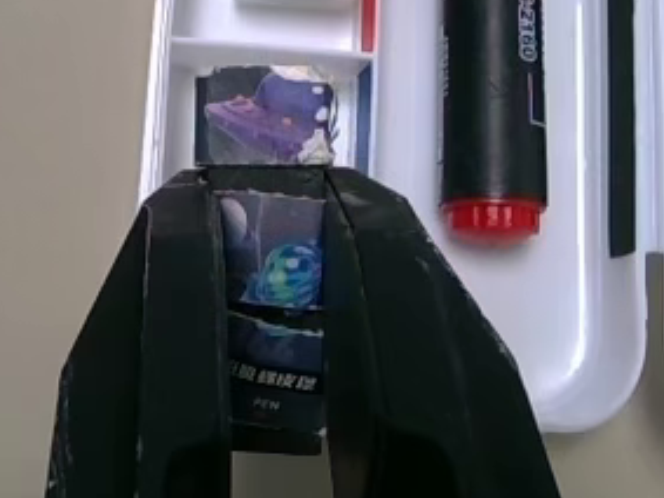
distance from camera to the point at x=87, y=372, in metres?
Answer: 0.086
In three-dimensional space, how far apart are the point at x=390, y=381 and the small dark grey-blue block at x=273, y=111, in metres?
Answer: 0.086
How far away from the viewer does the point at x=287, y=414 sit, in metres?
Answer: 0.114
